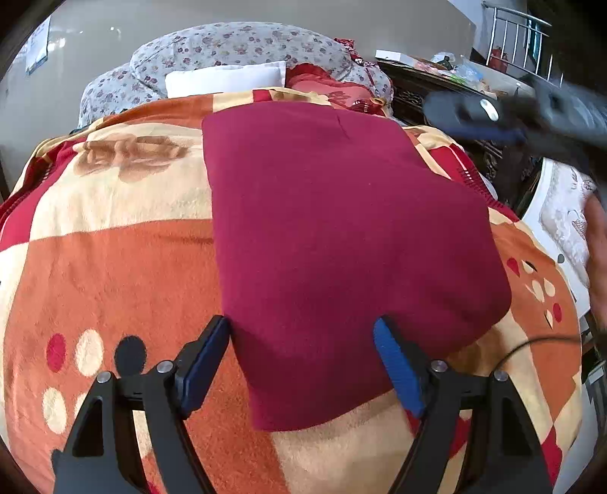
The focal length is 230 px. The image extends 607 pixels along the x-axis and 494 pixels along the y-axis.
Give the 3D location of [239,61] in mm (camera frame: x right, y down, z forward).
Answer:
(-219, -685, 589)

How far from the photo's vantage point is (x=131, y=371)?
11.1 cm

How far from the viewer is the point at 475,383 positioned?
0.056m

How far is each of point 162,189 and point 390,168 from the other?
0.193 metres

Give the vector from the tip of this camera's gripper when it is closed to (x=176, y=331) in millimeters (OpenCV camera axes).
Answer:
(-85, 17, 6)

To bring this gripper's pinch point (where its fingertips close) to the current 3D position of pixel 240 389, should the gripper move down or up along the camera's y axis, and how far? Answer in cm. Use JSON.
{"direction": "down", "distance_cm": 4.3}

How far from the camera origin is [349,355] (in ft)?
0.347

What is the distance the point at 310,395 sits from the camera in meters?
0.102

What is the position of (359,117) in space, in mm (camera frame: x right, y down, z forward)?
(54, -130, 189)

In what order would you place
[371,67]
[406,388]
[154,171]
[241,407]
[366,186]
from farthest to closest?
[371,67] > [154,171] > [366,186] > [241,407] > [406,388]

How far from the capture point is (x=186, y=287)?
15.4cm

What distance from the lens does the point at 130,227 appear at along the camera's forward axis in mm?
165

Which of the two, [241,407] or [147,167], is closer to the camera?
[241,407]

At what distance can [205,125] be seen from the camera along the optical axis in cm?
18.3

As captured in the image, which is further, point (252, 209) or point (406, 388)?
point (252, 209)

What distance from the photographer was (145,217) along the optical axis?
0.171 meters

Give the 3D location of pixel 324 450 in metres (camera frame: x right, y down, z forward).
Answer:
(0.013, 0.107, 0.095)

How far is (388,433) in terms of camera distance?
0.332 feet

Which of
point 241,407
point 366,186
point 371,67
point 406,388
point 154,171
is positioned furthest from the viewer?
point 371,67

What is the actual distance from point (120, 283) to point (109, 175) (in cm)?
12.8

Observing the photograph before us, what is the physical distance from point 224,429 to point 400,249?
14.2 cm

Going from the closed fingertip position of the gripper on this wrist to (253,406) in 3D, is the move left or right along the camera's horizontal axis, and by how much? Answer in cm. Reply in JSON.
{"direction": "left", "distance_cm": 2.5}

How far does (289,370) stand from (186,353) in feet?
0.163

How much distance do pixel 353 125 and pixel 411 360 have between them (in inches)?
7.48

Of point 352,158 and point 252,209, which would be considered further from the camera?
point 352,158

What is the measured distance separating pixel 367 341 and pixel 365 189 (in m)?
0.087

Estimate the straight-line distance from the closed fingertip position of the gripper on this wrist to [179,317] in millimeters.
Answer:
85
